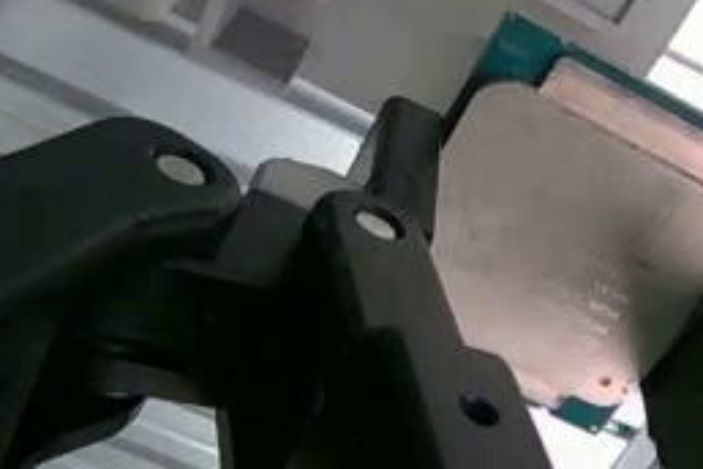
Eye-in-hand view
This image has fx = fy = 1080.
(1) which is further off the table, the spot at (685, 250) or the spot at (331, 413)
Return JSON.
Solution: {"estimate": "spot at (331, 413)"}
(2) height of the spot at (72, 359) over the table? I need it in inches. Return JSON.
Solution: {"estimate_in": 11.0}
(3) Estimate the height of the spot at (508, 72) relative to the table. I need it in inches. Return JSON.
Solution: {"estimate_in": 9.0}
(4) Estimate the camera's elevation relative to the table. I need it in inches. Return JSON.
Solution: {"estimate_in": 14.1}
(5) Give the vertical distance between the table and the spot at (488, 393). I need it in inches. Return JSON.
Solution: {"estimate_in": 11.3}
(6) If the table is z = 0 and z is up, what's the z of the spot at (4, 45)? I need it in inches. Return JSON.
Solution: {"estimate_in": 0.0}
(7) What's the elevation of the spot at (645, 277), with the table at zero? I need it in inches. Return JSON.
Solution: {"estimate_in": 9.1}
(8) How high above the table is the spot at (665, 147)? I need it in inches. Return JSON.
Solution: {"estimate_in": 9.1}
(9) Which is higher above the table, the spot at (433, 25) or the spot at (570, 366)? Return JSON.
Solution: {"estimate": "spot at (570, 366)"}
